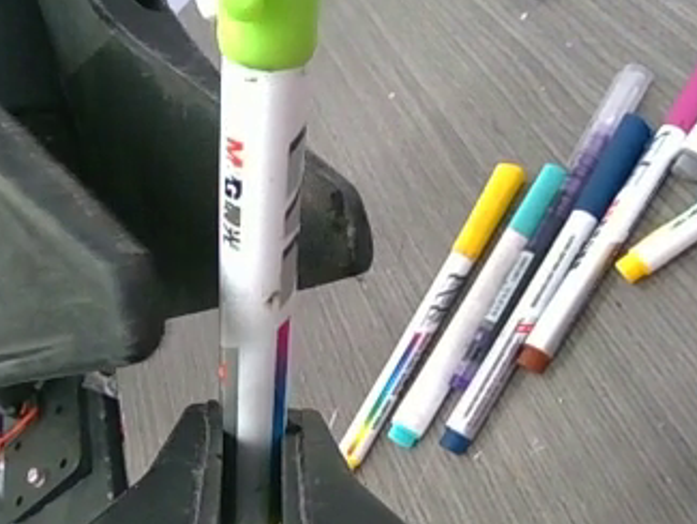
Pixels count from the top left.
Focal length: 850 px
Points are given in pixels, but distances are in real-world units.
How long would a straight line from the spot at pixel (43, 419) to the spot at pixel (318, 364) be?
approx. 20.1 cm
How long would a straight line from the spot at pixel (642, 437) to the spot at pixel (655, 447) be?
approx. 0.5 cm
How long would a straight line from the spot at pixel (631, 110) to the spot at pixel (84, 510) be?
approx. 32.4 cm
How far away from the viewer does the spot at pixel (642, 437) sit?
approx. 27.3 cm
depth from camera for the spot at pixel (43, 419)
approx. 48.0 cm
what depth is the spot at pixel (84, 510) at
approx. 42.9 cm
camera to the spot at pixel (318, 364) distance pls
approx. 37.7 cm
